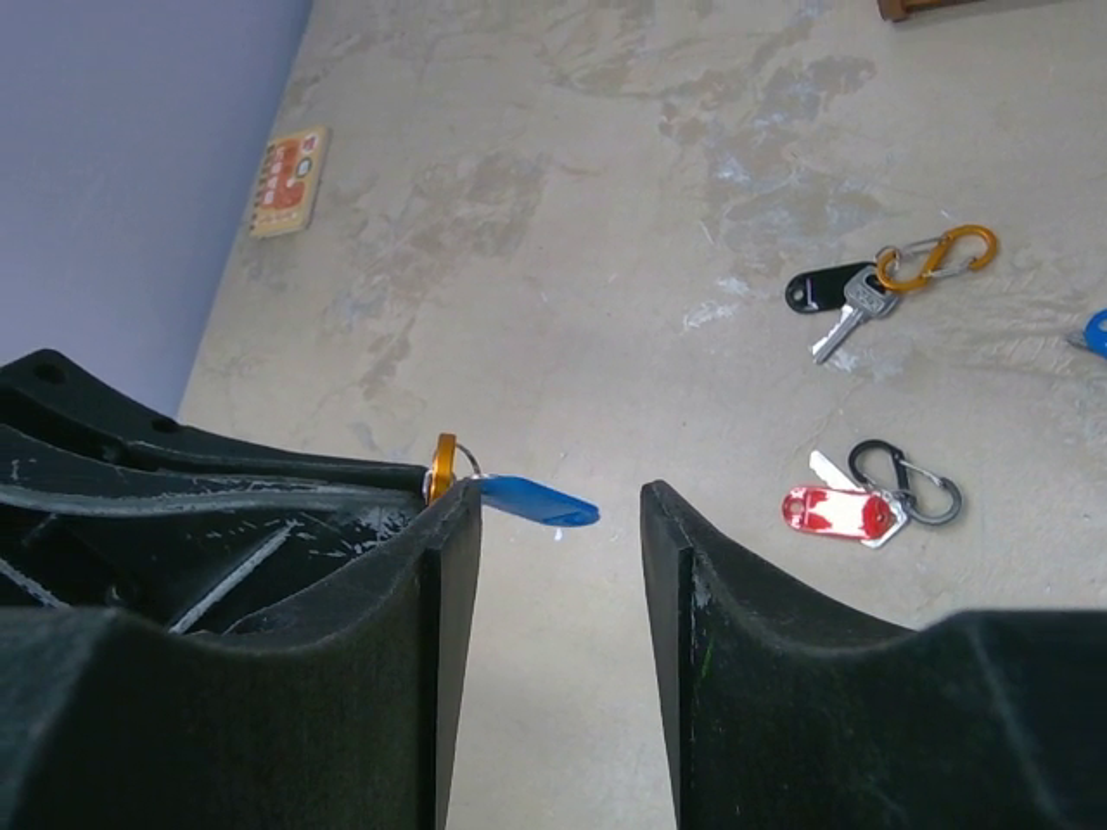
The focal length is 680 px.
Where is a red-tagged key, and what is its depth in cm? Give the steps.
Pixel: (848, 514)
Edge pixels: (782, 507), (894, 518)
Size in the image = √((894 - 782)² + (518 - 507)²) = 113 px
Actual size ≈ 5.0 cm
Distance = focal length × actual size / size in the image = 680 × 5.0 / 113 = 30.1 cm
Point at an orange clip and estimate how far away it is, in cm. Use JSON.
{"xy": [940, 246], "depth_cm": 31.7}
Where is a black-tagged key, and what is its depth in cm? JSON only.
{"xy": [813, 293], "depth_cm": 34.8}
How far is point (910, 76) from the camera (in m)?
0.35
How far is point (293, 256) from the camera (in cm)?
62.7
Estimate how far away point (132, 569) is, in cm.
17.3
